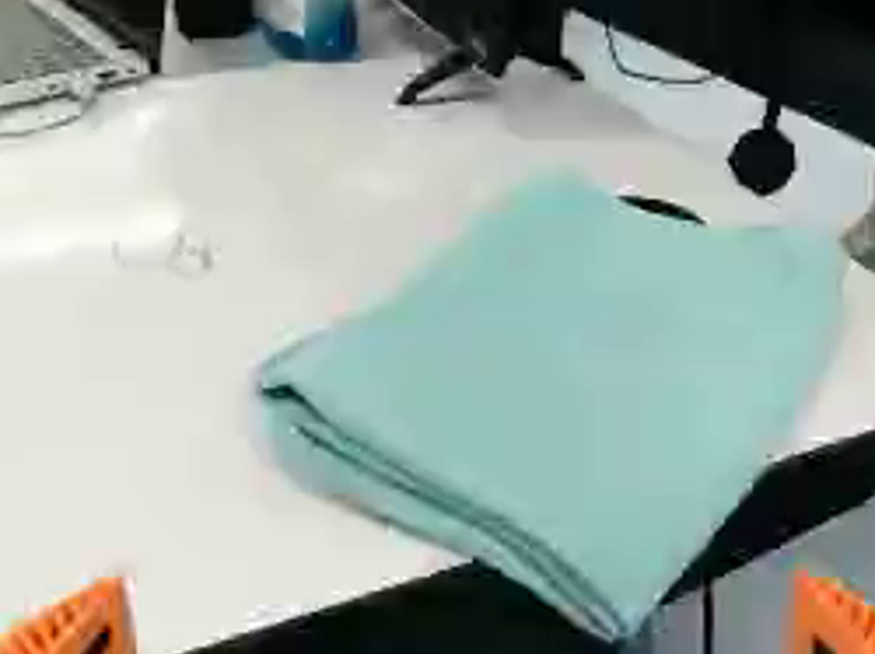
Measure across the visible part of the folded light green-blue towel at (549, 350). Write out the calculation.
True size ≈ 18.4 cm
Edges: (410, 275), (767, 468)
Apparent size = √((767 − 410)² + (468 − 275)²) = 406 px
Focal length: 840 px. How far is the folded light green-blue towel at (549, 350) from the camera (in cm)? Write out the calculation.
Depth = focal length × true size ÷ apparent size = 840 × 18.4 ÷ 406 = 38.1 cm
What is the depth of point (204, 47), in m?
0.739
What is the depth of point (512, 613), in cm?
31.5
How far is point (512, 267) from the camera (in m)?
0.418
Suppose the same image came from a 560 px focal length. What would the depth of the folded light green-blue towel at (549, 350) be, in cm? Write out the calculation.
Depth = focal length × true size ÷ apparent size = 560 × 18.4 ÷ 406 = 25.4 cm
